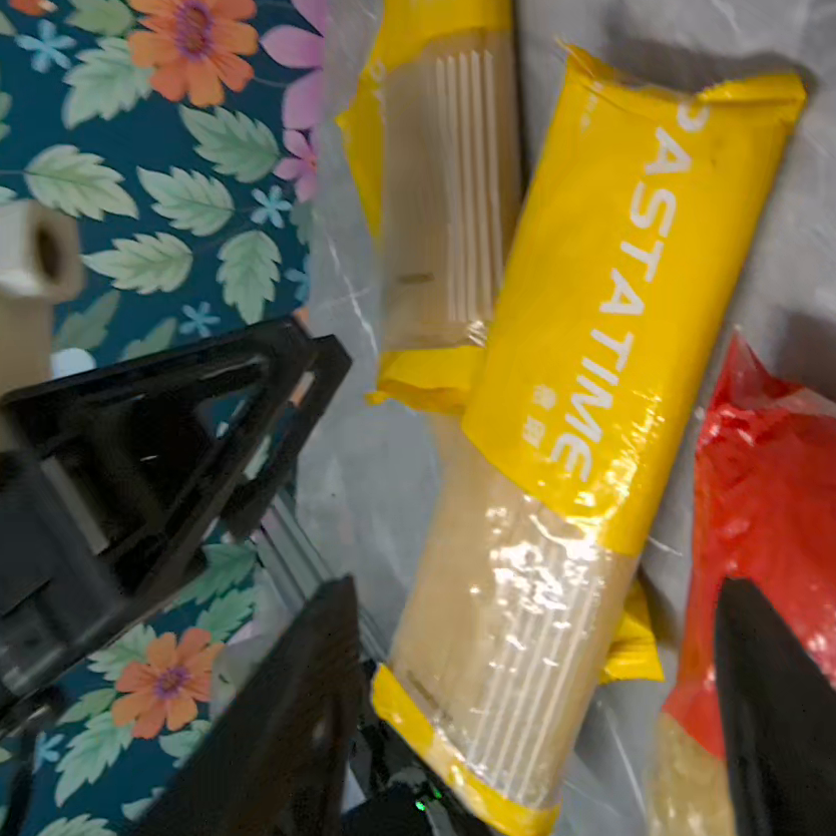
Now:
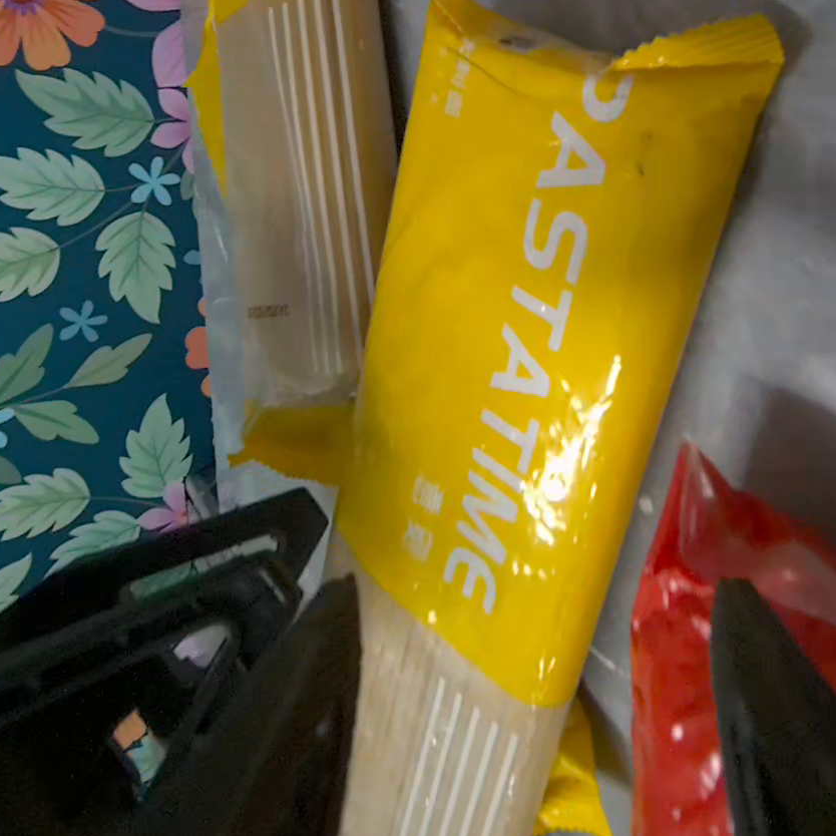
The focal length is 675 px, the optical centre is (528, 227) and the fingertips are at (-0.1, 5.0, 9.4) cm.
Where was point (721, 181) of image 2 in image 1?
[764, 173]
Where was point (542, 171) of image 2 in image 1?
[647, 164]
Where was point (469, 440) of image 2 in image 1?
[580, 352]
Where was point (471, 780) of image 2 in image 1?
[559, 618]
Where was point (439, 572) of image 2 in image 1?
[547, 454]
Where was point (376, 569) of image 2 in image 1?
[497, 459]
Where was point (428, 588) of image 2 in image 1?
[538, 468]
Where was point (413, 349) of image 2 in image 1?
[540, 290]
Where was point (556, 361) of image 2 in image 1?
[649, 289]
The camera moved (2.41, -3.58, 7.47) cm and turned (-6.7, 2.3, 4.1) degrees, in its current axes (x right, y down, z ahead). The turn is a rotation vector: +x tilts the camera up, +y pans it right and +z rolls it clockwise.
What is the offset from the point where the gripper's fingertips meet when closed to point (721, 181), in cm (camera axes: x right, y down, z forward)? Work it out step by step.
In image 1: (764, 173)
Lens distortion: small
Without the rotation = (764, 173) rotated by (6.7, -2.3, -4.1) degrees = (731, 78)
Shift in y = 78 - 181 = -103 px
Pixels from centre = 78 - 227 = -149 px
Depth = (focal length × move down - pixels from centre × move ahead) / shift = (675 × (-3.58) - (-149) × 7.47) / (-103) = (-2416.5 - (-1113.03)) / (-103) = -1303.47 / (-103) = 12.7 cm
Right of the camera = (x - centre x) × depth / focal length = (721 - 528) × 12.7 / 675 = 3.6 cm
Down from the camera = (y - centre y) × depth / focal length = (181 - 227) × 12.7 / 675 = -0.9 cm
From the fingertips = (right, down, depth) - fingertips = (3.6, -0.9, 12.7) - (-0.1, 5.0, 9.4) = (3.7, -5.9, 3.3) cm
Between the fingers? no
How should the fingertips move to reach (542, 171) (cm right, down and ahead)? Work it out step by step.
In image 1: (647, 164)
Lens distortion: small
Without the rotation = (647, 164) rotated by (6.7, -2.3, -4.1) degrees = (613, 76)
Shift in y = 76 - 171 = -95 px
Pixels from centre = 76 - 227 = -151 px
Depth = (focal length × move down - pixels from centre × move ahead) / shift = (675 × (-3.58) - (-151) × 7.47) / (-95) = (-2416.5 - (-1127.97)) / (-95) = -1288.53 / (-95) = 13.6 cm
Right of the camera = (x - centre x) × depth / focal length = (542 - 528) × 13.6 / 675 = 0.3 cm
Down from the camera = (y - centre y) × depth / focal length = (171 - 227) × 13.6 / 675 = -1.1 cm
From the fingertips = (right, down, depth) - fingertips = (0.3, -1.1, 13.6) - (-0.1, 5.0, 9.4) = (0.4, -6.1, 4.2) cm
Between the fingers? no
